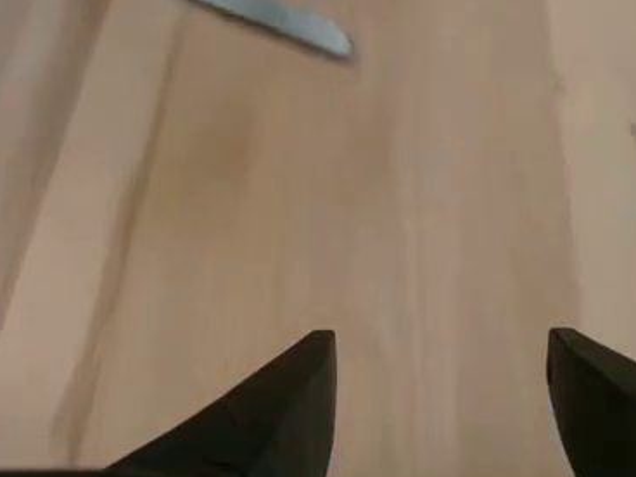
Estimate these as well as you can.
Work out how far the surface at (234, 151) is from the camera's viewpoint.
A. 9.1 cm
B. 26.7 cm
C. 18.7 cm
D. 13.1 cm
B.
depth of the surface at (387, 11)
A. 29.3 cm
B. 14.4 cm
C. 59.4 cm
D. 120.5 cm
A.
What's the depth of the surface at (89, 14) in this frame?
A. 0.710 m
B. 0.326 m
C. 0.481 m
B.
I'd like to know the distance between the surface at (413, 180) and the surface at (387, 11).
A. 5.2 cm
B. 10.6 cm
B.
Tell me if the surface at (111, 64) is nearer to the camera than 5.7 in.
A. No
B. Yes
A.
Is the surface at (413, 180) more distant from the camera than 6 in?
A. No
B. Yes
B.
